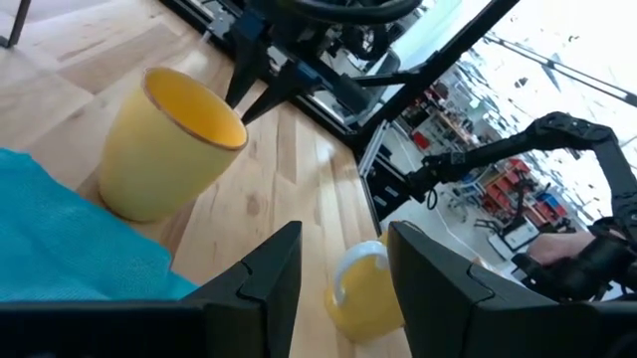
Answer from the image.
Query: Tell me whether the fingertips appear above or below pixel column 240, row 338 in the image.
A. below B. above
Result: B
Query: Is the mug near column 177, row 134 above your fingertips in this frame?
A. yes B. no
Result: A
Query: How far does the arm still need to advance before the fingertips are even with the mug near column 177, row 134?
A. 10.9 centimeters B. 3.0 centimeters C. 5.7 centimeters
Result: A
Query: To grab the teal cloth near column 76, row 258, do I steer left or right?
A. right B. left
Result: B
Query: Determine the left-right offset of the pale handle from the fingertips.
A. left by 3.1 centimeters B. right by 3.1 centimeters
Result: B
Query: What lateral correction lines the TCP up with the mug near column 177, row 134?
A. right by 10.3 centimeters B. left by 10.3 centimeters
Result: B
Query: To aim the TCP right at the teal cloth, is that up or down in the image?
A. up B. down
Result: B
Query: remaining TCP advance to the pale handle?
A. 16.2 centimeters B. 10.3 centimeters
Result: A
